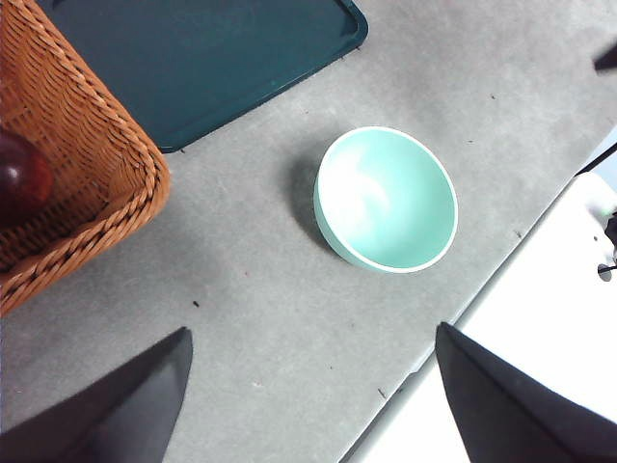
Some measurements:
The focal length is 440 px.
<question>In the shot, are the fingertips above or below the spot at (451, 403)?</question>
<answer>Above.</answer>
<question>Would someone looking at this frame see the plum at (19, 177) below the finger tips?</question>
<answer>No.</answer>
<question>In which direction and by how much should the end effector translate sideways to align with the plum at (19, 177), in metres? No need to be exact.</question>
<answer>Left 0.17 metres.</answer>
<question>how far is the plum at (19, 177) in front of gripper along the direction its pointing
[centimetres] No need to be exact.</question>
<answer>14 centimetres.</answer>
